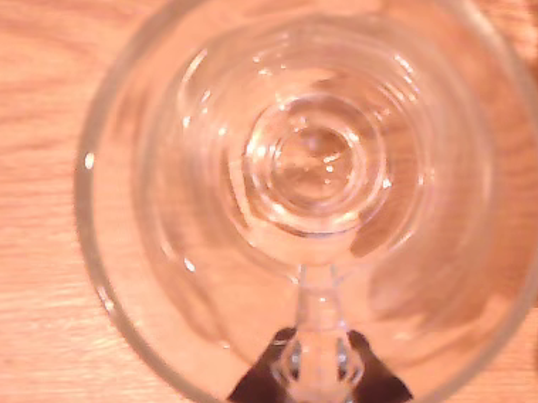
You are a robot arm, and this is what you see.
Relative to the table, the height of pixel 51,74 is 0.0 inches.
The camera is 7.8 inches above the table.
